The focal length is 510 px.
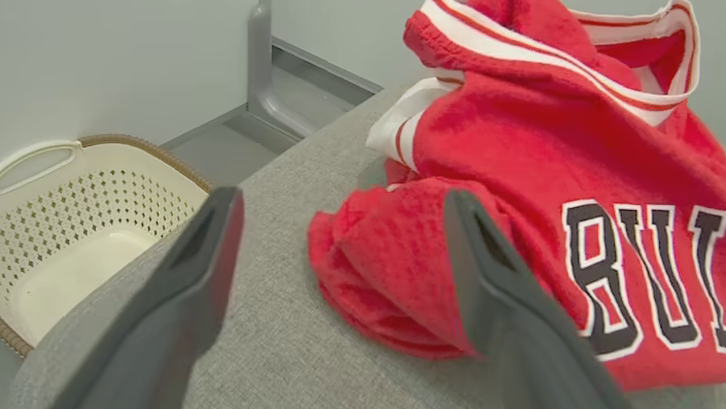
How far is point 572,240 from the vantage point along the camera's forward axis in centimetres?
19.5

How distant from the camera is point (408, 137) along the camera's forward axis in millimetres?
223

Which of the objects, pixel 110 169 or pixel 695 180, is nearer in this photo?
pixel 695 180

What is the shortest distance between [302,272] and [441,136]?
10.2 cm

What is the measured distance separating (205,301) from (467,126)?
161 mm

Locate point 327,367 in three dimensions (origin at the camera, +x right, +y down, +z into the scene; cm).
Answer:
(-1.6, 7.2, 22.5)

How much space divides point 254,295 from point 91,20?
1.433 ft

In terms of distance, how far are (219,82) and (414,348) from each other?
612 millimetres

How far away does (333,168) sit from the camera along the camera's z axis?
0.327 m

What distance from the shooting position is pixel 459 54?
22.1 centimetres

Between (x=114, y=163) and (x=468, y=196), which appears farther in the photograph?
(x=114, y=163)

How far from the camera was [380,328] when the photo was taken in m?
0.219

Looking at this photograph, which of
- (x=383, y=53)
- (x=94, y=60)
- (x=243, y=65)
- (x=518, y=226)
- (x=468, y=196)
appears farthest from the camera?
(x=383, y=53)

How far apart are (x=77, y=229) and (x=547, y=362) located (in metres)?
0.674

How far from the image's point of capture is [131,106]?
62.3 centimetres

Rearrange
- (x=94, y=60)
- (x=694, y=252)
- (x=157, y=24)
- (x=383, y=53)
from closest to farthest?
(x=694, y=252)
(x=94, y=60)
(x=157, y=24)
(x=383, y=53)

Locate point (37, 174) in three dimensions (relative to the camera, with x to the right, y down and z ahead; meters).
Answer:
(-0.379, -0.034, 0.555)

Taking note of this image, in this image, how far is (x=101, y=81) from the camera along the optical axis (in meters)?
0.568

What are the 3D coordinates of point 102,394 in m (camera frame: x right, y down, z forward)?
(-0.032, 0.023, 0.060)

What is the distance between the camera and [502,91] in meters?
0.211

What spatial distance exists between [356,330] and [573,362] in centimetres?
17.2

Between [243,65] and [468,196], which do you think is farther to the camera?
[243,65]

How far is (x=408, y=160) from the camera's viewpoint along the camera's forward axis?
0.225 m
